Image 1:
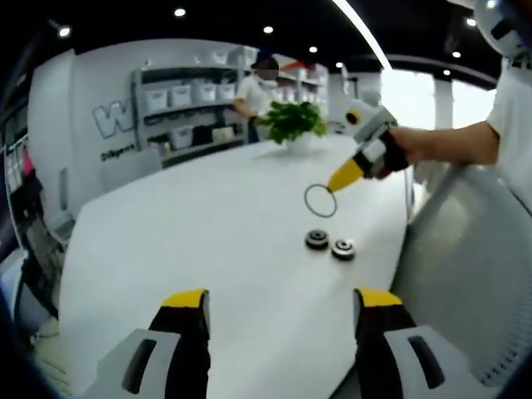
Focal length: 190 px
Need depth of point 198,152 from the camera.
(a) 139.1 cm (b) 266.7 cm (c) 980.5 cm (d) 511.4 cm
(b)
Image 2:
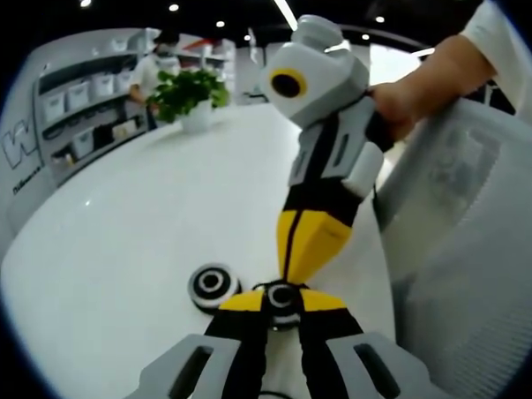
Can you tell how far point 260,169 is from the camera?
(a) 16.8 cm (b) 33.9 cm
(b)
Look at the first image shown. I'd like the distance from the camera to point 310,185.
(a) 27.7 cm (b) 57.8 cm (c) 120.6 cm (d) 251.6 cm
(b)
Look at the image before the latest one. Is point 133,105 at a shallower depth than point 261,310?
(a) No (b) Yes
(a)
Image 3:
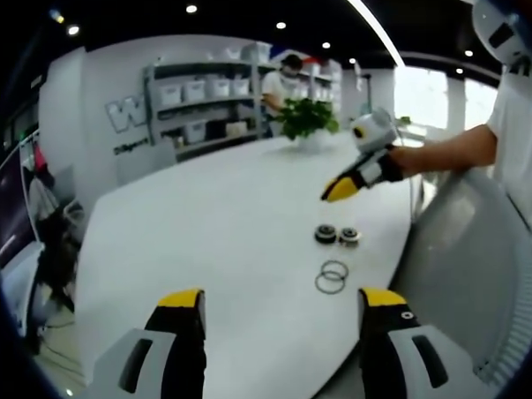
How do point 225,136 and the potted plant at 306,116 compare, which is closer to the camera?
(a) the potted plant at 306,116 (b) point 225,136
(a)
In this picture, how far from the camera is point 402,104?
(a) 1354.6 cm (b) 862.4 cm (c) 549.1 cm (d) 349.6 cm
(d)
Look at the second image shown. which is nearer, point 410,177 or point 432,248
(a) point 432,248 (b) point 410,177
(a)
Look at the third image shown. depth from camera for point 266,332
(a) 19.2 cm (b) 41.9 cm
(a)
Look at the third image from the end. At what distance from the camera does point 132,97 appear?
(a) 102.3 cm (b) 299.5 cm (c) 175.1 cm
(c)
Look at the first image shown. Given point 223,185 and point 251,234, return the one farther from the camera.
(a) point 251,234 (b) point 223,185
(b)
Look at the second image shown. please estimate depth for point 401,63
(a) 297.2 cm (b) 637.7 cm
(a)
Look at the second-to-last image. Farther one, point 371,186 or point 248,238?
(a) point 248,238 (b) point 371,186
(a)
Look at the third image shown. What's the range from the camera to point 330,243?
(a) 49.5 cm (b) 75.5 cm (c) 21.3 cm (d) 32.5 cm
(d)
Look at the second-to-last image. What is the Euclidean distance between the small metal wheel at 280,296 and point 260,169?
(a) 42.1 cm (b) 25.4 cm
(b)
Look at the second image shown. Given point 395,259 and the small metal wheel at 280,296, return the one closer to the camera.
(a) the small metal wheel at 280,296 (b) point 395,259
(a)
